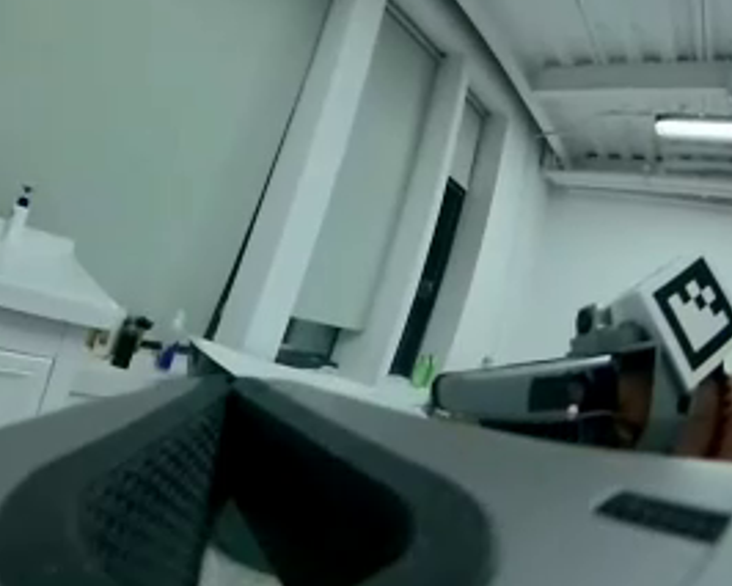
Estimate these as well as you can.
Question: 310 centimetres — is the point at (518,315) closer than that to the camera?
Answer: no

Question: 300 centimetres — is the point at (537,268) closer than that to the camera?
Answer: no

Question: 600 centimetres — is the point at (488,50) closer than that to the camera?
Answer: yes

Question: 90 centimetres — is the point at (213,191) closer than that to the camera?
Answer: no

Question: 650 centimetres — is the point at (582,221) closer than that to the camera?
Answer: yes

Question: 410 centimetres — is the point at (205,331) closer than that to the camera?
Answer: yes

